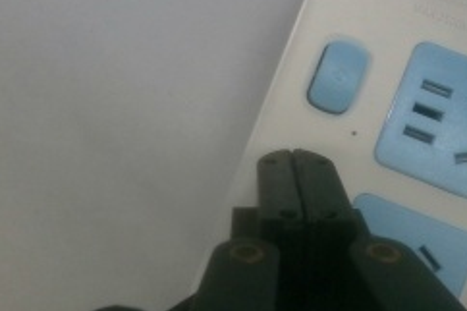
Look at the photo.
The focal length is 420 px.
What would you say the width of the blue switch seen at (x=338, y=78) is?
0.5in
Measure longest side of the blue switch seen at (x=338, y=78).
0.8in
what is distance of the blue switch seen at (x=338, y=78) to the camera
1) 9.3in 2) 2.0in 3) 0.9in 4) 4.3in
4)
